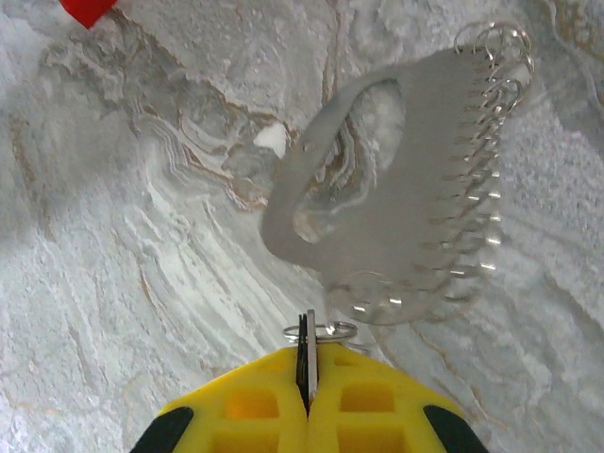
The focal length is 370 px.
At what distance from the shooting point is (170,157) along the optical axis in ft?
0.744

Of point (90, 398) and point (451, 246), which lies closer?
point (451, 246)

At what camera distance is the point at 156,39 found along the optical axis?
25.3cm

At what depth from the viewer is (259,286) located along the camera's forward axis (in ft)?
0.624

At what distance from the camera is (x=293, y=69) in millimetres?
212

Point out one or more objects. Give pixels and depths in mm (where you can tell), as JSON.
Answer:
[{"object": "orange-red block", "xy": [90, 9]}, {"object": "marble table", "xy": [142, 236], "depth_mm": 221}, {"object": "keyring", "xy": [377, 217]}]

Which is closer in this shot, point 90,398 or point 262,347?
point 262,347

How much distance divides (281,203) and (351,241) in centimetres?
4.3

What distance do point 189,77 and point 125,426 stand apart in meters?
0.209

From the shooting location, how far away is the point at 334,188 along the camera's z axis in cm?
18.9

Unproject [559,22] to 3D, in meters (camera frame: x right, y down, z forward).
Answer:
(0.120, -0.096, 0.171)

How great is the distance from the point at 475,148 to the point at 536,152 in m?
0.025

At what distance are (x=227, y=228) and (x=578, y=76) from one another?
0.183 m

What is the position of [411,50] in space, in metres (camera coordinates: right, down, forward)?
(0.057, -0.092, 0.192)

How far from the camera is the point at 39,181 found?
260 millimetres

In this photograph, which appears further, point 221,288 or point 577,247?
point 221,288

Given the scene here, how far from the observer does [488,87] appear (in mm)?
175

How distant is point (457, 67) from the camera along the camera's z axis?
0.182 meters
